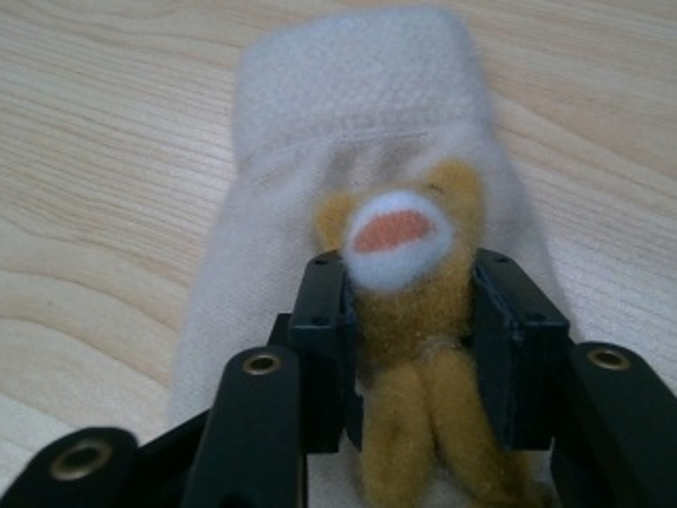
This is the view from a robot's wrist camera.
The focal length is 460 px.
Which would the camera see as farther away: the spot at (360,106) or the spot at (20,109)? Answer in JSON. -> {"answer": "spot at (20,109)"}
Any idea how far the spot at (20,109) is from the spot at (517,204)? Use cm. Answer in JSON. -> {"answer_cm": 17.7}
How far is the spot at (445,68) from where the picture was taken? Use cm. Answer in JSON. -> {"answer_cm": 12.8}
